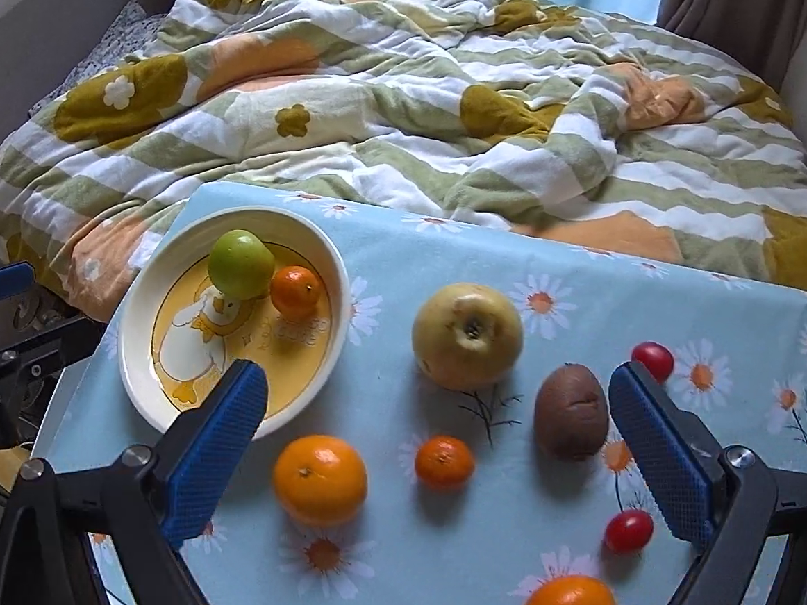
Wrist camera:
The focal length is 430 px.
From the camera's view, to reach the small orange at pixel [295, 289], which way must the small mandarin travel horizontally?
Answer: left
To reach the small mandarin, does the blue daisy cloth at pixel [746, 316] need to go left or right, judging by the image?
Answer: left
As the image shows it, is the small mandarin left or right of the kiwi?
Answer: left
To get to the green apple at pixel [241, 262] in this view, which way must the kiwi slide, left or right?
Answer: left
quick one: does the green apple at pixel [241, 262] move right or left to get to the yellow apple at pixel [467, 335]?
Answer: right
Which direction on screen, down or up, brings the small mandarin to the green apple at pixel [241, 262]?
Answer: up
